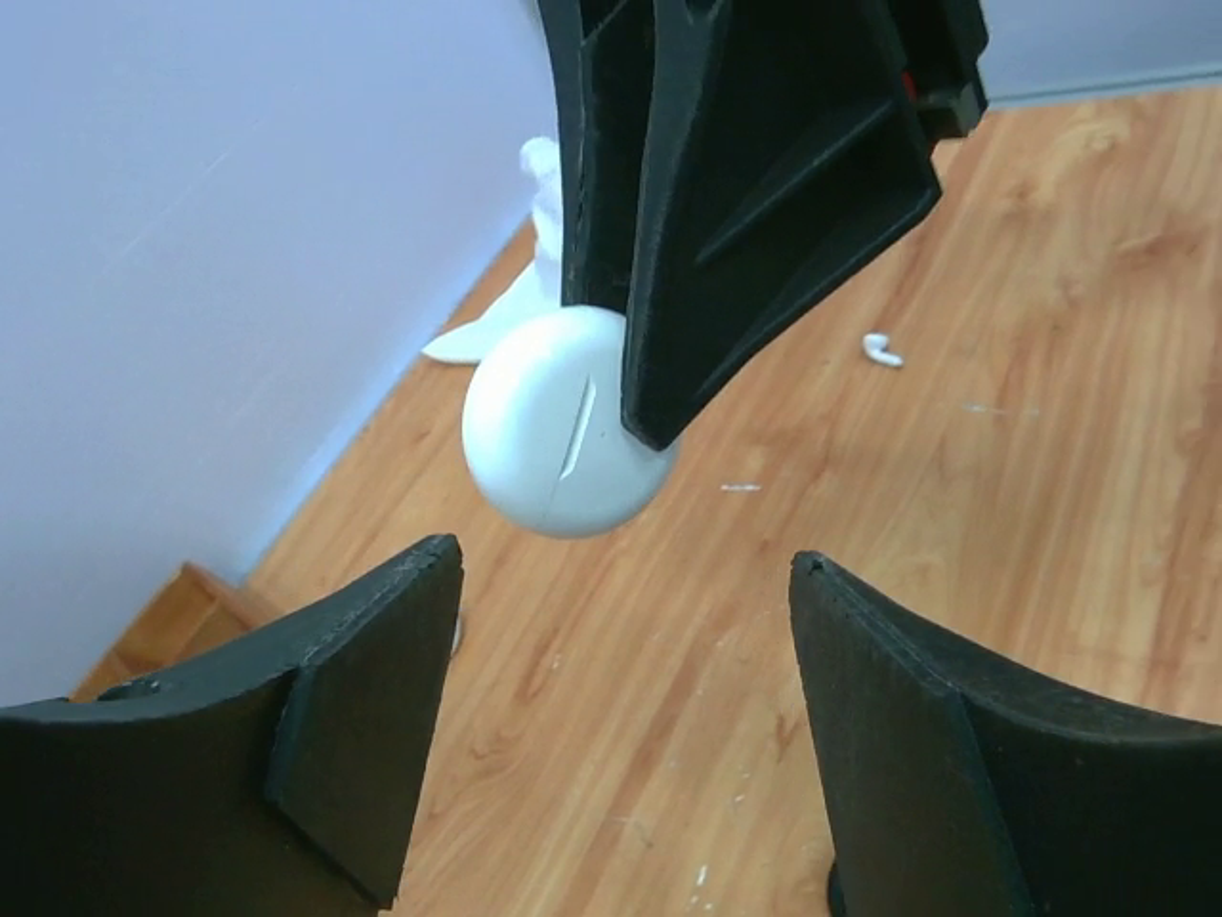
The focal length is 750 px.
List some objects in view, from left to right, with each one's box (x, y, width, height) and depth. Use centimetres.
small white plastic piece: [462, 306, 216, 233]; 14.5 cm
small white plastic piece: [863, 332, 40, 37]; 48.3 cm

